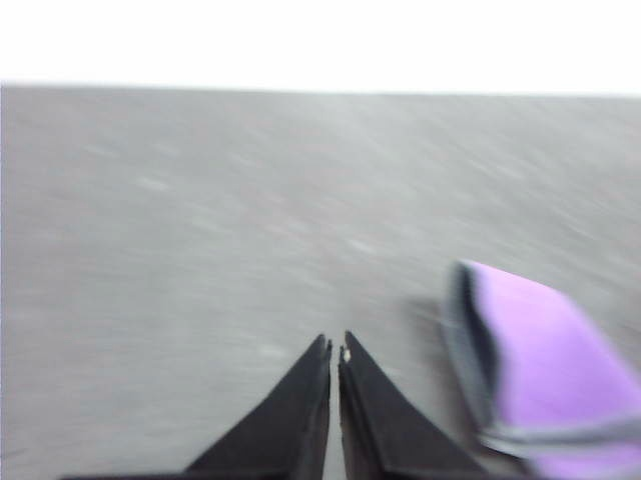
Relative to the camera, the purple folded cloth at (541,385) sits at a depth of 30.4 cm.
